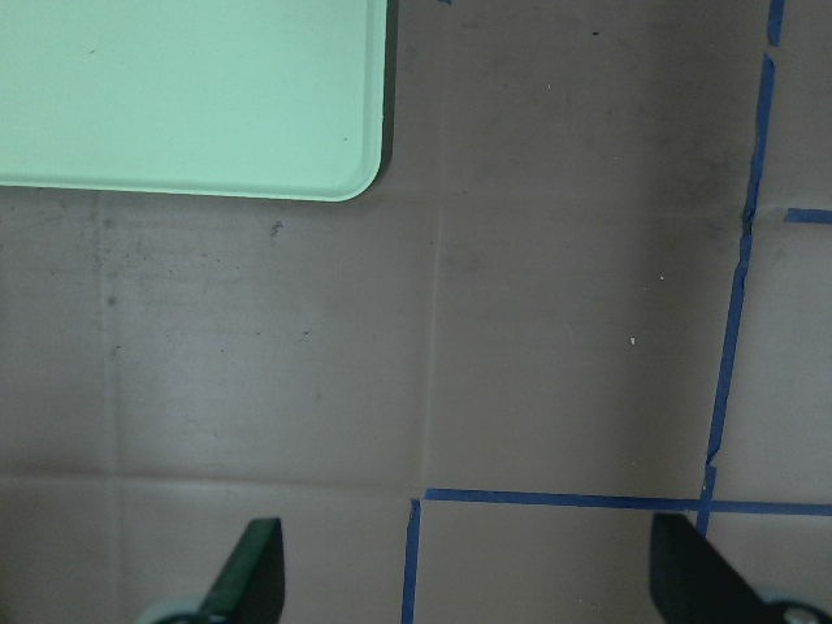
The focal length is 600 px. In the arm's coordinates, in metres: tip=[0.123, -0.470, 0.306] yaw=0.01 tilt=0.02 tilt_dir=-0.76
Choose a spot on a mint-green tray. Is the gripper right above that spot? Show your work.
Mint-green tray: at (252, 98)
Where the gripper would land: (432, 342)
Offset right in the picture ≈ -0.125 m
Offset up in the picture ≈ 0.182 m
Picture right, in the arm's axes = (cos(yaw), sin(yaw)) = (cos(0.01), sin(0.01)) = (1.000, 0.010)
Picture up, in the arm's axes = (-sin(yaw), cos(yaw)) = (-0.010, 1.000)
Move = offset right × picture right + offset up × picture up = -0.125 × (1.000, 0.010) + 0.182 × (-0.010, 1.000) = (-0.127, 0.181) m
New position = tip + move = (0.123, -0.470) + (-0.127, 0.181) = (-0.004, -0.289) m
Length of the move = √((-0.127)² + 0.181²) = 0.221 m
Lined up (within 0.02 m)? 0.221 ≥ 0.02, so no
